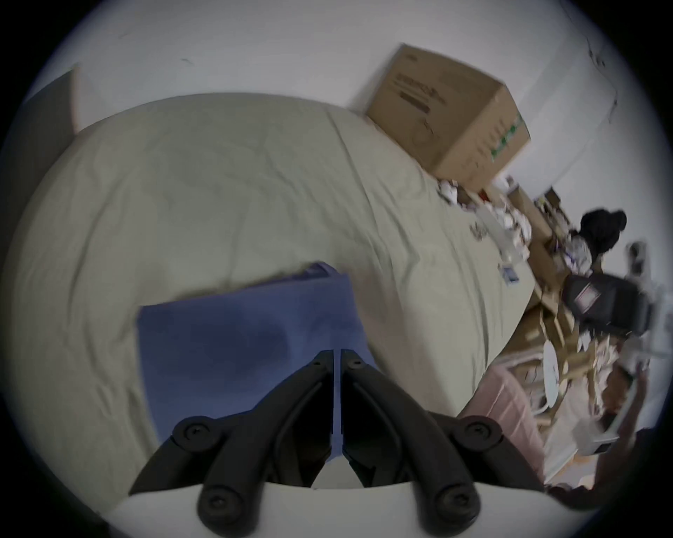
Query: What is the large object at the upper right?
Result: It is a brown cardboard box.
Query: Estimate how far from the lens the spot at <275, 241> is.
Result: I'd say 9.6 in.
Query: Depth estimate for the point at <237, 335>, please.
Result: That's 5.9 in.
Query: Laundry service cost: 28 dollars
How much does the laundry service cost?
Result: 28 dollars
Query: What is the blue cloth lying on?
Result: The blue cloth is lying on a pale greenish-beige sheet.
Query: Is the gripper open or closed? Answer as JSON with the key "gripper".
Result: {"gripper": "closed"}
